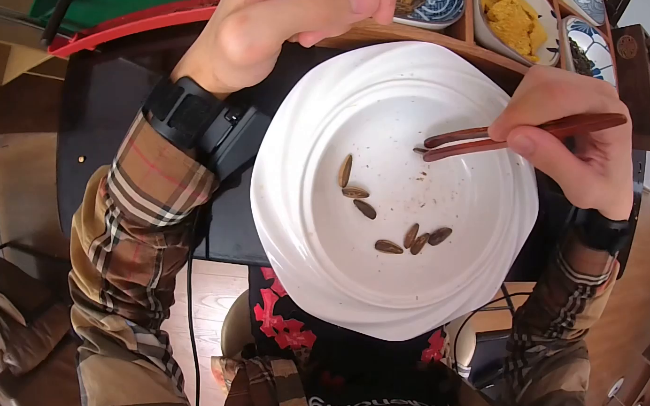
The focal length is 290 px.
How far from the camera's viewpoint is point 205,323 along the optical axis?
41.21 inches

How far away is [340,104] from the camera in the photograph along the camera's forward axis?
175 millimetres

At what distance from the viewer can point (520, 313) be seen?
0.919ft

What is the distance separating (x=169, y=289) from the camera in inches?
8.56

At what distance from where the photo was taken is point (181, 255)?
0.662 feet

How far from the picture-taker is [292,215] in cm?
18.6

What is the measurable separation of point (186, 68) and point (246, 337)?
485 mm

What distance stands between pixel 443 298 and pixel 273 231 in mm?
138

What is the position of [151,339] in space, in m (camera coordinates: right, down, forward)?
(-0.143, 0.106, 0.183)

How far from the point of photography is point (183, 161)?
0.515 ft

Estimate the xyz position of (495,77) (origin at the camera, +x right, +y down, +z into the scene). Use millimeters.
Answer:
(126, -99, 176)

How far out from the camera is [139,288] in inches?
7.27

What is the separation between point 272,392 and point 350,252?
0.563ft

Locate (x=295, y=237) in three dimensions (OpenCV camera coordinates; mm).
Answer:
(-20, 23, 189)

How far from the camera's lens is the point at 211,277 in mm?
1004
